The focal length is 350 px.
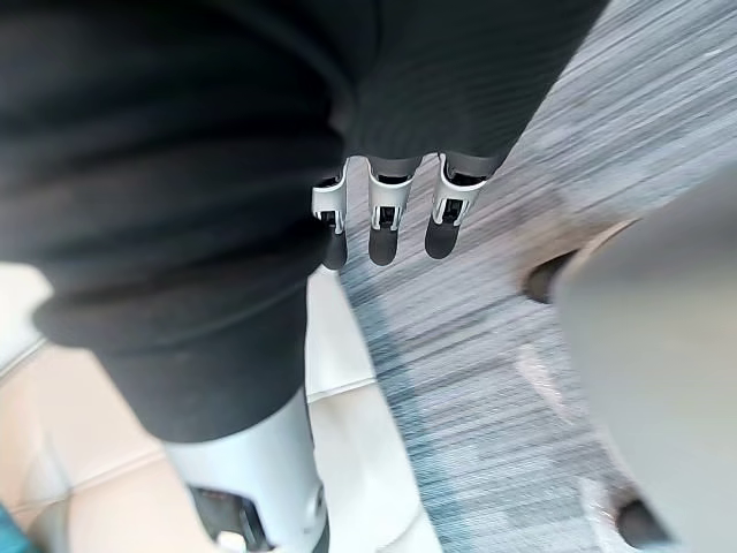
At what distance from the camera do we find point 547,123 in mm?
522

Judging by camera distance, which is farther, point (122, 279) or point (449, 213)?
point (449, 213)

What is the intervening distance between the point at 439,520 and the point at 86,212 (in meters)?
0.692

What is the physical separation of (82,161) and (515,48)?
0.229 ft

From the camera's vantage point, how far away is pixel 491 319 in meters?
0.557

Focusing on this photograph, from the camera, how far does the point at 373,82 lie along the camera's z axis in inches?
2.55

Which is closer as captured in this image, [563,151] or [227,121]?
[227,121]

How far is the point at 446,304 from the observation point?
58.6cm

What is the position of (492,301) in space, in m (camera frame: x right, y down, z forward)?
(0.211, 0.013, 0.556)

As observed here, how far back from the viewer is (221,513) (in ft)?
0.239

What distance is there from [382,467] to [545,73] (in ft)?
1.652

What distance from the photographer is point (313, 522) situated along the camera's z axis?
8.6cm

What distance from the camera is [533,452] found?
1.758ft

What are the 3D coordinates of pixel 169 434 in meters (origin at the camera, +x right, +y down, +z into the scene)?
(-0.035, 0.027, 0.066)

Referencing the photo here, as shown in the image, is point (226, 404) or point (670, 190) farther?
point (670, 190)

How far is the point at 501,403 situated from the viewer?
553 millimetres

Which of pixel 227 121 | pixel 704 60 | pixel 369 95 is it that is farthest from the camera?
pixel 704 60

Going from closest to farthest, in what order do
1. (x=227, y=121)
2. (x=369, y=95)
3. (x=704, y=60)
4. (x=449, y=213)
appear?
(x=227, y=121)
(x=369, y=95)
(x=449, y=213)
(x=704, y=60)

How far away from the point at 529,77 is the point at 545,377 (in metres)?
0.548

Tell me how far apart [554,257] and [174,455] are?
0.561 metres

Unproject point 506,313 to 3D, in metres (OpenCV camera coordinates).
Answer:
(0.230, 0.033, 0.549)

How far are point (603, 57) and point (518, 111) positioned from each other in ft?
1.949

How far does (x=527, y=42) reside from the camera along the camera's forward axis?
0.202 ft
